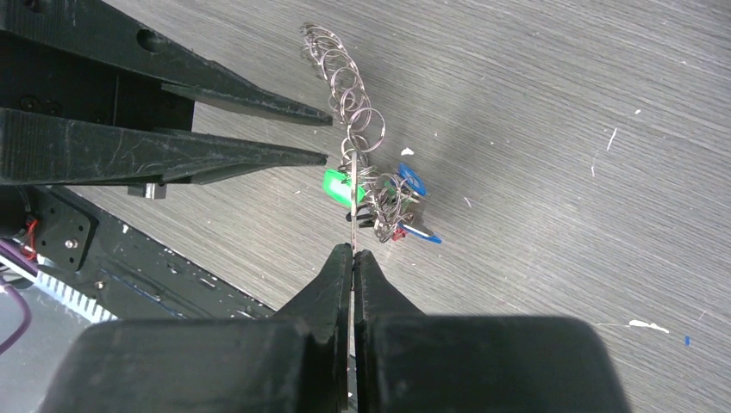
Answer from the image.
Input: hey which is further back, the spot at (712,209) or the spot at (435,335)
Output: the spot at (712,209)
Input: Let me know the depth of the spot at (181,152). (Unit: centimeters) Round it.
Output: roughly 15cm
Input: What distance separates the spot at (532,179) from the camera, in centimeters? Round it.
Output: roughly 29cm
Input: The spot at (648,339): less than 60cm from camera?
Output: yep
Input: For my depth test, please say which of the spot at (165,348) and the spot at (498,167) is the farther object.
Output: the spot at (498,167)
